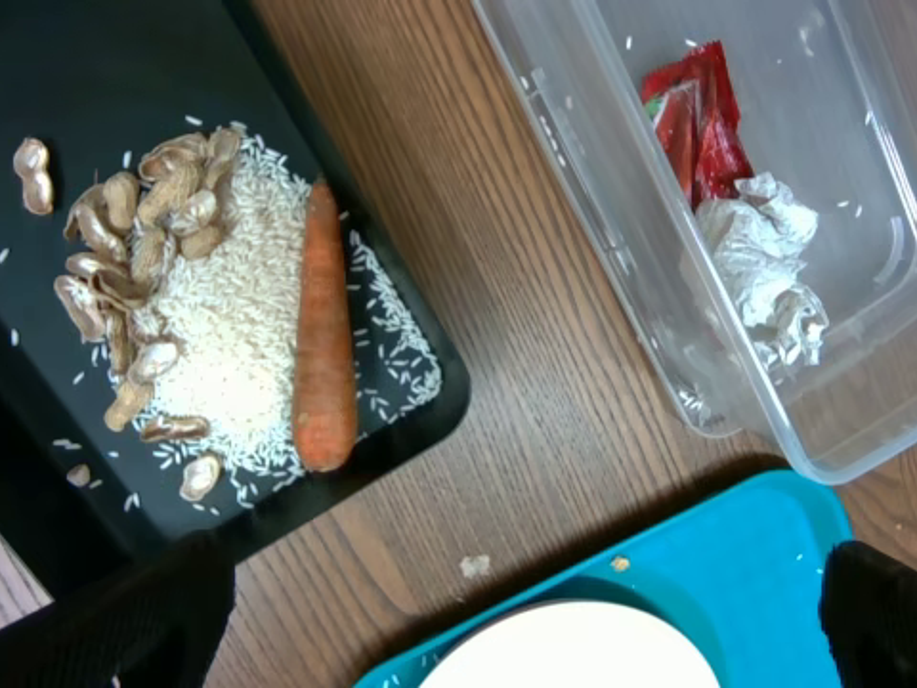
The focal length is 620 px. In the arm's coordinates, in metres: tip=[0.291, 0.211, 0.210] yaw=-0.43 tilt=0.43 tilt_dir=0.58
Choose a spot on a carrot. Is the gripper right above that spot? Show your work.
Carrot: at (325, 385)
Spot straight below the gripper: (422, 374)
Offset right in the picture ≈ -0.043 m
Offset up in the picture ≈ 0.000 m
Picture right, in the arm's axes = (cos(yaw), sin(yaw)) = (cos(-0.43), sin(-0.43)) = (0.909, -0.417)
Picture up, in the arm's axes = (-sin(yaw), cos(yaw)) = (0.417, 0.909)
Move = offset right * picture right + offset up * picture up = -0.043 * (0.909, -0.417) + 0.000 * (0.417, 0.909) = (-0.039, 0.018) m
New position = tip + move = (0.291, 0.211) + (-0.039, 0.018) = (0.252, 0.229) m
Distance to move = sqrt((-0.039)^2 + 0.018^2) = 0.043 m
Lined up (within 0.02 m)? 0.043 >= 0.02, so no
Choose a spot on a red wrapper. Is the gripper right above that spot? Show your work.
Red wrapper: at (686, 86)
Spot straight below the gripper: (422, 374)
Offset right in the picture ≈ 0.119 m
Offset up in the picture ≈ 0.136 m
Picture right, in the arm's axes = (cos(yaw), sin(yaw)) = (cos(-0.43), sin(-0.43)) = (0.909, -0.417)
Picture up, in the arm's axes = (-sin(yaw), cos(yaw)) = (0.417, 0.909)
Move = offset right * picture right + offset up * picture up = 0.119 * (0.909, -0.417) + 0.136 * (0.417, 0.909) = (0.165, 0.074) m
New position = tip + move = (0.291, 0.211) + (0.165, 0.074) = (0.456, 0.285) m
Distance to move = sqrt(0.165^2 + 0.074^2) = 0.181 m
Lined up (within 0.02 m)? 0.181 >= 0.02, so no
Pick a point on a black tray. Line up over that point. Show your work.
Black tray: at (83, 75)
Spot straight below the gripper: (422, 374)
Offset right in the picture ≈ -0.140 m
Offset up in the picture ≈ 0.130 m
Picture right, in the arm's axes = (cos(yaw), sin(yaw)) = (cos(-0.43), sin(-0.43)) = (0.909, -0.417)
Picture up, in the arm's axes = (-sin(yaw), cos(yaw)) = (0.417, 0.909)
Move = offset right * picture right + offset up * picture up = -0.140 * (0.909, -0.417) + 0.130 * (0.417, 0.909) = (-0.073, 0.177) m
New position = tip + move = (0.291, 0.211) + (-0.073, 0.177) = (0.218, 0.388) m
Distance to move = sqrt((-0.073)^2 + 0.177^2) = 0.191 m
Lined up before the move (within 0.02 m)? 0.191 >= 0.02, so no
